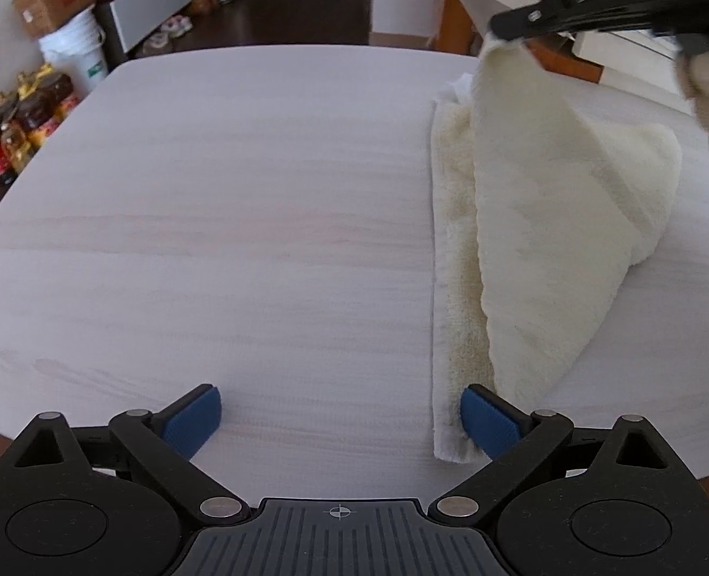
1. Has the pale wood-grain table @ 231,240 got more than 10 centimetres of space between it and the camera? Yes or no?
Yes
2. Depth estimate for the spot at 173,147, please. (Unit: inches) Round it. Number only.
10
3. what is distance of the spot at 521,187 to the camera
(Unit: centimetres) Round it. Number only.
21
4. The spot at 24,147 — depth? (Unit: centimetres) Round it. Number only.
110
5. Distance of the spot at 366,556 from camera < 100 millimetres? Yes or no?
Yes
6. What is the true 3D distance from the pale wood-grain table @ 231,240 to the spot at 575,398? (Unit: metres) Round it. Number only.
0.19
